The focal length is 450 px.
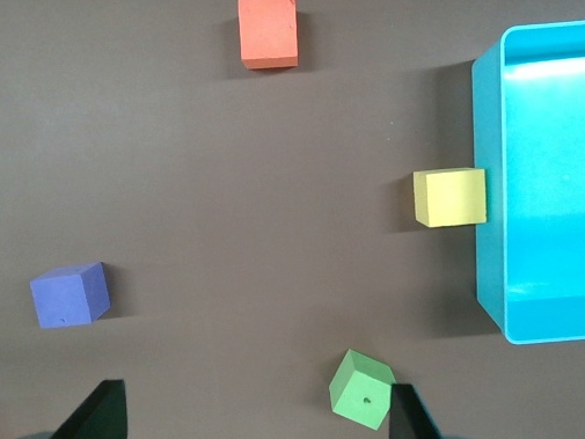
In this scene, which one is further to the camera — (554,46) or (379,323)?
(379,323)

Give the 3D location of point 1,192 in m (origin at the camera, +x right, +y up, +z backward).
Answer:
(-0.365, 0.033, -0.557)

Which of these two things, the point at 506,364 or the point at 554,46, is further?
the point at 506,364

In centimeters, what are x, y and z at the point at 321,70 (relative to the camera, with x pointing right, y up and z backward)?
(3.4, 17.5, -53.0)

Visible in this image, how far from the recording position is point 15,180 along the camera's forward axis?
1.819 ft

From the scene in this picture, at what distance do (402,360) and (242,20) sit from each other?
17.82 inches

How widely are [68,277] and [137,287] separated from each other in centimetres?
8.7

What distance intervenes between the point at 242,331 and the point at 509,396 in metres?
0.365

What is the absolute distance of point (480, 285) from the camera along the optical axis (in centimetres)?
55.3

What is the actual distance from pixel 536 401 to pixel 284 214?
1.376 ft

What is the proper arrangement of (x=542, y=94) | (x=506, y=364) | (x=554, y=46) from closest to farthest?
(x=554, y=46)
(x=542, y=94)
(x=506, y=364)

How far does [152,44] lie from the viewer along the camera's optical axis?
528 millimetres

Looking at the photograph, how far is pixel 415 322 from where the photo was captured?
0.575m

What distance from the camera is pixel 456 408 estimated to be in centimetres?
59.1

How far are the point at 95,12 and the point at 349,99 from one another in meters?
0.313

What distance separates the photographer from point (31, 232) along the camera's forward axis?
564 mm

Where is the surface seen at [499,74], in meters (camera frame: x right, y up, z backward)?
(0.201, 0.140, -0.436)

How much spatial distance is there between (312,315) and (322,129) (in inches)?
9.25

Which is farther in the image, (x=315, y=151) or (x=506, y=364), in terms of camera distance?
(x=506, y=364)

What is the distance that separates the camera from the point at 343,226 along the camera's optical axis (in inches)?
21.95

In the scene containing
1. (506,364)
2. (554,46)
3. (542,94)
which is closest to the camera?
(554,46)

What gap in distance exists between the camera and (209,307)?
576 mm

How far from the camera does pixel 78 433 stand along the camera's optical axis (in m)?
0.115
